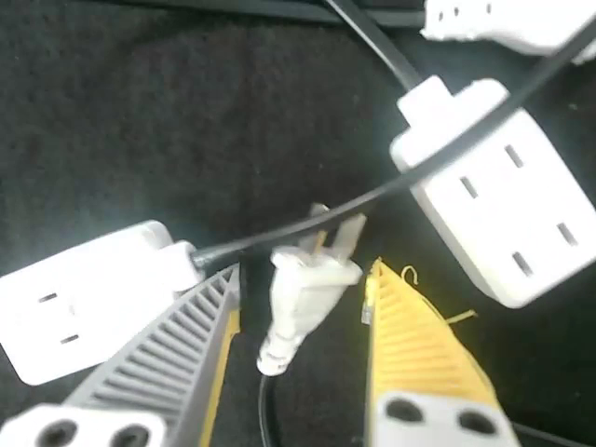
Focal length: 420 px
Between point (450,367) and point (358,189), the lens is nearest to point (450,367).
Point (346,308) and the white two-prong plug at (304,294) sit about 2.3 cm from each other.
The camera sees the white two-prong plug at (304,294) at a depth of 10.2 cm.
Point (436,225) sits 10.6 cm from the camera.
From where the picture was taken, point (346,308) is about 12.0 cm away.
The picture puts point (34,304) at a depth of 10.7 cm.
